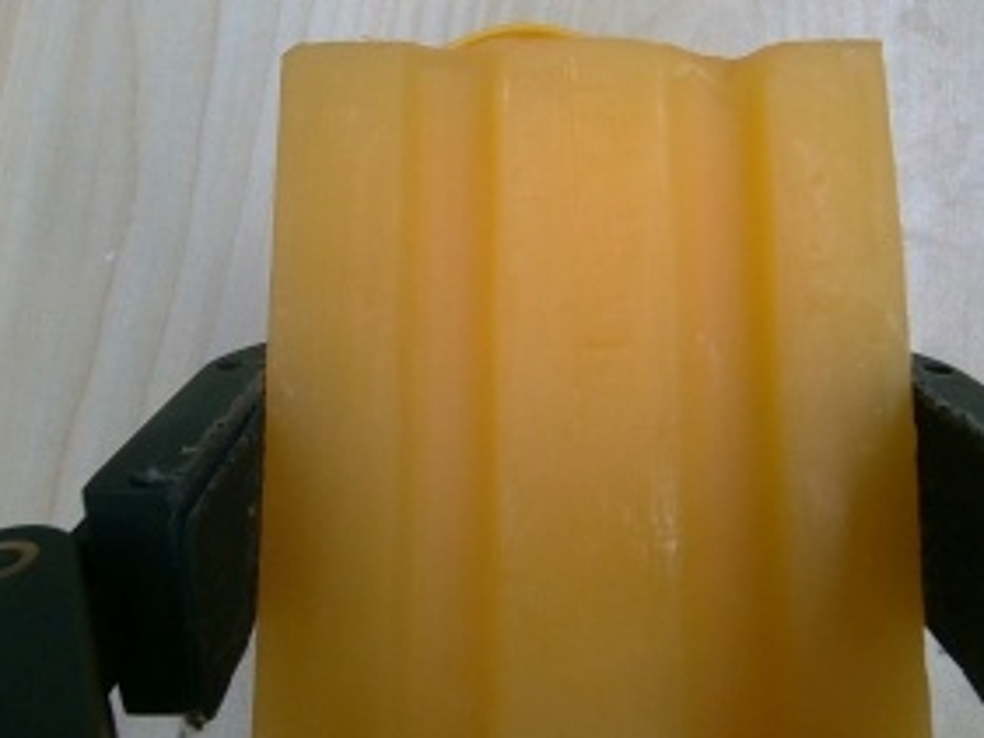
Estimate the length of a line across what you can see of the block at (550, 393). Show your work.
Real span ≈ 6.3 cm
Edge pixels: (267, 393), (908, 393)
Span in pixels = 908 − 267 = 641 px
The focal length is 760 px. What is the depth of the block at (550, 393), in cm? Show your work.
Distance from the camera = focal length × real span / span in pixels = 760 × 6.3 / 641 = 7.5 cm
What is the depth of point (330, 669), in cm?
7.1
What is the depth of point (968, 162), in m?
0.17
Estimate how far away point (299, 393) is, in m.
0.07
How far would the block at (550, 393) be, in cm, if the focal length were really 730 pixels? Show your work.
Distance from the camera = focal length × real span / span in pixels = 730 × 6.3 / 641 = 7.2 cm
